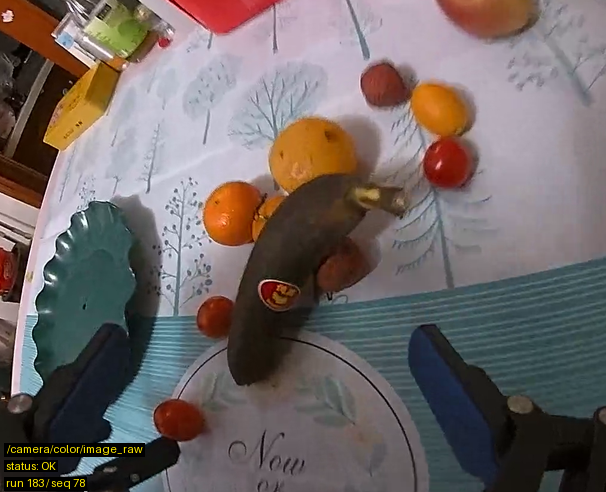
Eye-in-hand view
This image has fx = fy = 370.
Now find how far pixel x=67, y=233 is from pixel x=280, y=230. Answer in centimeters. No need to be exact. Estimated: 36 cm.
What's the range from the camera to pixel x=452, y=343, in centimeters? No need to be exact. 17 cm or so.
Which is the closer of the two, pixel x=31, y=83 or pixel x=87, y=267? The closer one is pixel x=87, y=267.
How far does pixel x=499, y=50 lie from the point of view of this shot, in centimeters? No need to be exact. Estimated at 20 cm.
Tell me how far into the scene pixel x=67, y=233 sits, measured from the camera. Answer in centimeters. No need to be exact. The depth is 39 cm.
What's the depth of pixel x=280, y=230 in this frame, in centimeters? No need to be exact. Pixel x=280, y=230 sits about 18 cm away.
